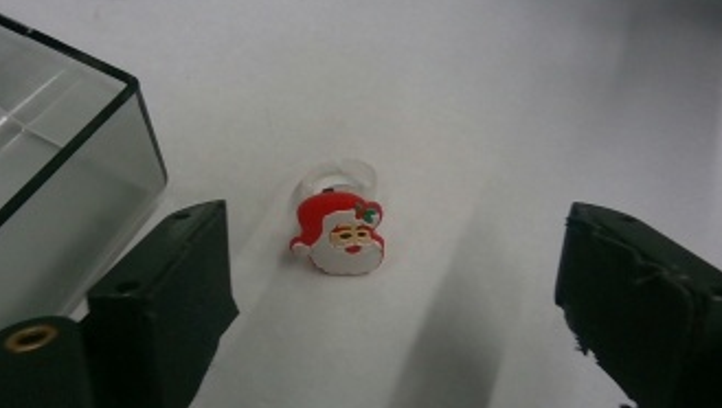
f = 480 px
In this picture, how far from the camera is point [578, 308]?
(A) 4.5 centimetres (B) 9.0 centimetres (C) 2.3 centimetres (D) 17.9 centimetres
(B)
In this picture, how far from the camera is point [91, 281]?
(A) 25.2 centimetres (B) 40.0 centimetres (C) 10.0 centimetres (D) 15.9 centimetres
(C)
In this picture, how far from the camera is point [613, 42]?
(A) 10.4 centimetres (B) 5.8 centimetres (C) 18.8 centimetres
(C)
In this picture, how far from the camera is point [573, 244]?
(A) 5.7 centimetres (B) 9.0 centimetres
(B)
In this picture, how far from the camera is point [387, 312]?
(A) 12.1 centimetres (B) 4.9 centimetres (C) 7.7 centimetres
(A)
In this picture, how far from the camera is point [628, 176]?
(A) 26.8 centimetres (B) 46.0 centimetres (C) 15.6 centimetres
(C)
